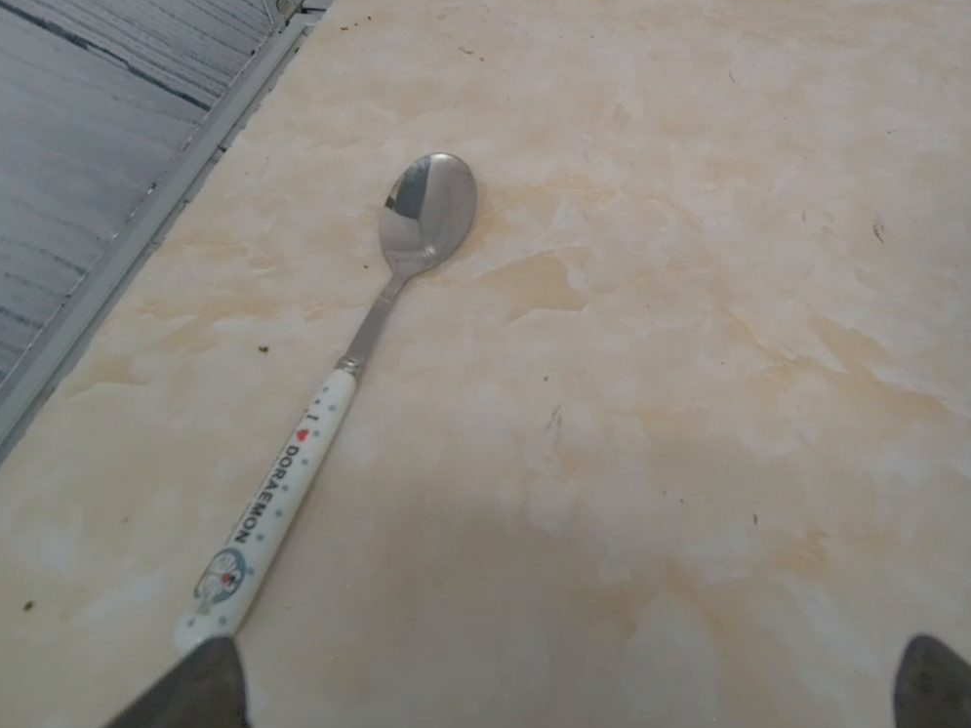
Input: The spoon at (424, 226), relative to the gripper: left side or right side? Tell me briefly.
Output: Left, I think.
Input: The spoon at (424, 226) — how far ahead of the fingertips along the approach axis (cm)? Tell me briefly.
Output: Something like 16.1 cm.
